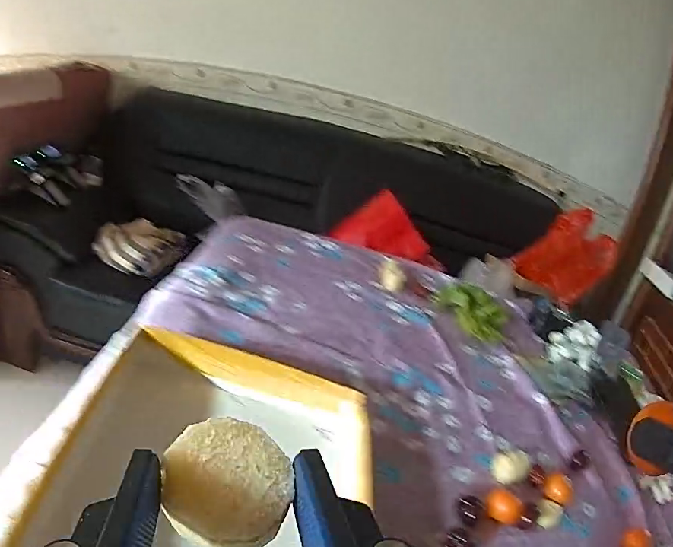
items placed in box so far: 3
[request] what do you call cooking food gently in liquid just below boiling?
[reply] Simmering
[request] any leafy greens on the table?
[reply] Yes, there's a bunch of leafy greens toward the far side of the table.
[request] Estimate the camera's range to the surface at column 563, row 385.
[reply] Close to 62.1 cm.
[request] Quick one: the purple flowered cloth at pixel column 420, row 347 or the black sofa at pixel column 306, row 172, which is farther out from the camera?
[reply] The farther one is the black sofa.
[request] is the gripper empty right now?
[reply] No, it's holding a round, pale tan item between its fingers.
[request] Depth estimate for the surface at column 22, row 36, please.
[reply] Estimated at 156.3 cm.
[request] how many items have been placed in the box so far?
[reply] 3 items have been placed in the box so far.
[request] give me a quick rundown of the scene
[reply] A gripper is holding a round tan item over an open box with yellow edges, on a table covered in a purple flowered cloth. Orange and dark red round items, leafy greens and some plastic bags are spread around the right side. A black sofa runs along the wall behind the table.
